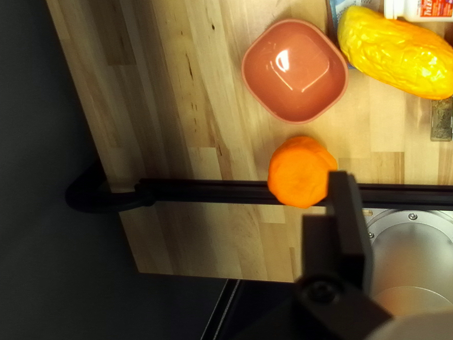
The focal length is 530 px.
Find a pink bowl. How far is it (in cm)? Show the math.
Position in the image: (292, 61)
Opposite edges: (261, 35), (328, 107)
Apparent size = √((328 − 261)² + (107 − 35)²) = 98 px
True size ≈ 9.4 cm
Distance = focal length × true size ÷ apparent size = 530 × 9.4 ÷ 98 = 50.8 cm
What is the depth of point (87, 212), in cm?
63.2
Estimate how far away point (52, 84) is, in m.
0.609
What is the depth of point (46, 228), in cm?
60.6
